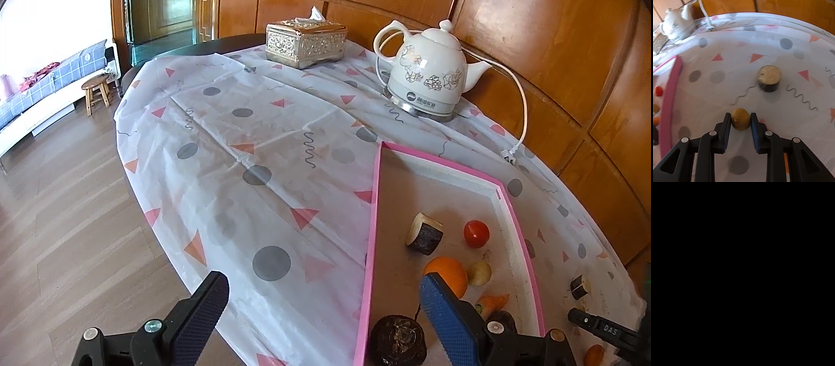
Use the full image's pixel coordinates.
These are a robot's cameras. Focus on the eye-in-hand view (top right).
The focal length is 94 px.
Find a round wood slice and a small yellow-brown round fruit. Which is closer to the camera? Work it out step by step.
Round wood slice: at (769, 78), depth ≈ 12.7 cm
Small yellow-brown round fruit: at (740, 119), depth ≈ 10.4 cm
Comparison: 10.4 < 12.7
Closer to the camera: small yellow-brown round fruit
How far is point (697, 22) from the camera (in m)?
0.34
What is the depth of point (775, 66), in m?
0.17
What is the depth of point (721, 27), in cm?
28.1
